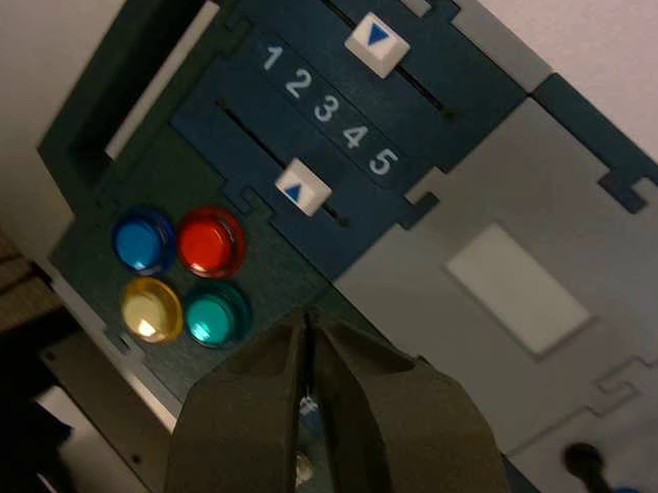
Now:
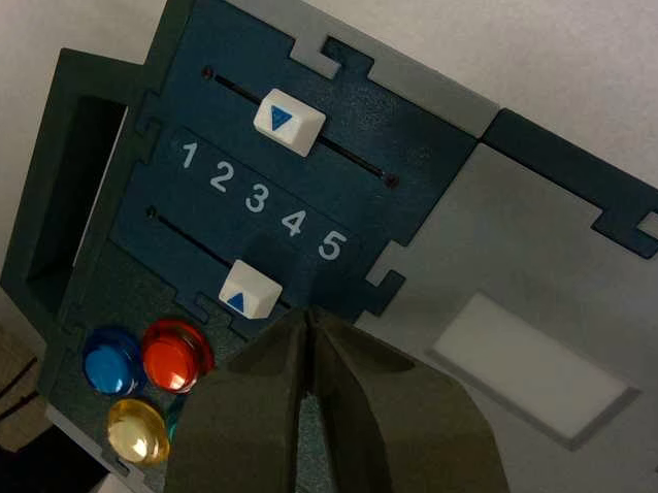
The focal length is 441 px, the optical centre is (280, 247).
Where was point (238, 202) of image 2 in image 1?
[308, 109]
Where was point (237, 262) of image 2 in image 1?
[294, 161]
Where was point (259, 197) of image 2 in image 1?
[328, 108]
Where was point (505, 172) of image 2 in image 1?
[543, 125]
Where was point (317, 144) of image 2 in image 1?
[394, 71]
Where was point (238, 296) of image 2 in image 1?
[296, 187]
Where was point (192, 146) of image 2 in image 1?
[276, 50]
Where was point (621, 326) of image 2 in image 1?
[599, 265]
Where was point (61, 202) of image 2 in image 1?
[123, 81]
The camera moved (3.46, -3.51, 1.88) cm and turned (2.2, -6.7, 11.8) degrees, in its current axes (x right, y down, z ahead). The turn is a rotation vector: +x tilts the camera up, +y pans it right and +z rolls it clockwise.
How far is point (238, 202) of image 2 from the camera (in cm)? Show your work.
Same point in image 1: (308, 109)
Lens distortion: small
With the camera's turn undone = (308, 109) rotated by (-2.2, 6.7, -11.8) degrees = (332, 118)
Disparity in x = 332 − 238 = 94 px
Pixels from centre = 332 − 280 = 52 px
Depth = (focal length × move right − pixels from centre × move ahead) ÷ disparity = (441 × 3.46 − 52 × 1.88) ÷ 94 = (1525.86 − 97.76) ÷ 94 = 1428.1 ÷ 94 = 15.2 cm
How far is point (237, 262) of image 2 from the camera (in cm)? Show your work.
Same point in image 1: (294, 161)
Lens distortion: small
With the camera's turn undone = (294, 161) rotated by (-2.2, 6.7, -11.8) degrees = (329, 171)
Disparity in x = 329 − 237 = 92 px
Pixels from centre = 329 − 280 = 49 px
Depth = (focal length × move right − pixels from centre × move ahead) ÷ disparity = (441 × 3.46 − 49 × 1.88) ÷ 92 = (1525.86 − 92.12) ÷ 92 = 1433.74 ÷ 92 = 15.6 cm
